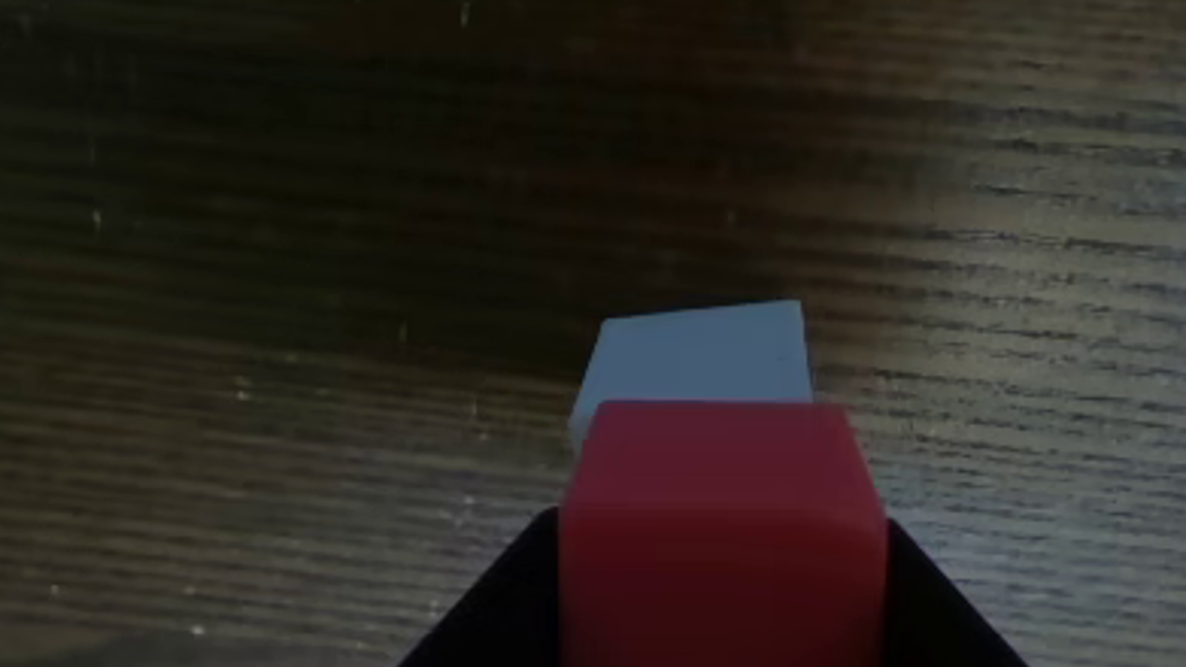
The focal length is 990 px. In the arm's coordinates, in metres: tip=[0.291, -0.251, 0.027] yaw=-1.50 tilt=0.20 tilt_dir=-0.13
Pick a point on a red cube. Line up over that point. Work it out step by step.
Red cube: pixel (726, 556)
Spot straight below the gripper: (708, 575)
Error right in the image ≈ 0.002 m
Error up in the image ≈ 0.012 m
Image right, in the arm's axes = (cos(yaw), sin(yaw)) = (cos(-1.50), sin(-1.50)) = (0.071, -0.997)
Image up, in the arm's axes = (-sin(yaw), cos(yaw)) = (0.997, 0.071)
Move = error right * image right + error up * image up = 0.002 * (0.071, -0.997) + 0.012 * (0.997, 0.071) = (0.012, -0.001) m
Goal = tip + move = (0.291, -0.251) + (0.012, -0.001) = (0.303, -0.252) m
Length of the move = sqrt(0.012^2 + (-0.001)^2) = 0.012 m
Lined up before moving (within 0.02 m)? 0.012 < 0.02, so yes
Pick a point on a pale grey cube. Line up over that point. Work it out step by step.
Pale grey cube: pixel (702, 359)
Spot straight below the gripper: (708, 575)
Error right in the image ≈ -0.001 m
Error up in the image ≈ 0.010 m
Image right, in the arm's axes = (cos(yaw), sin(yaw)) = (cos(-1.50), sin(-1.50)) = (0.071, -0.997)
Image up, in the arm's axes = (-sin(yaw), cos(yaw)) = (0.997, 0.071)
Move = error right * image right + error up * image up = -0.001 * (0.071, -0.997) + 0.010 * (0.997, 0.071) = (0.010, 0.002) m
Goal = tip + move = (0.291, -0.251) + (0.010, 0.002) = (0.301, -0.249) m
Length of the move = sqrt(0.010^2 + 0.002^2) = 0.010 m
Lined up before moving (within 0.02 m)? 0.010 < 0.02, so yes
